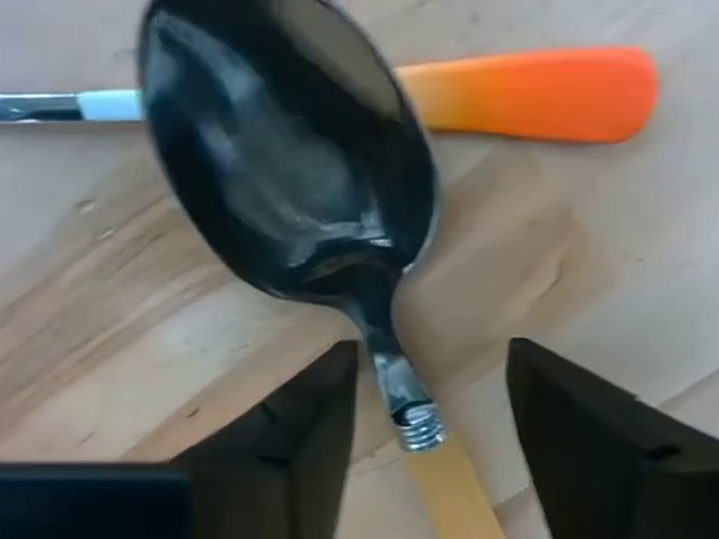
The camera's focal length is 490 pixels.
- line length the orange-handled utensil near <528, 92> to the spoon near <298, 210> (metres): 0.043
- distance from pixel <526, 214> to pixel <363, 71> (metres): 0.043
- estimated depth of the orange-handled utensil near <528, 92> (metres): 0.079
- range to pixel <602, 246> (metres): 0.098
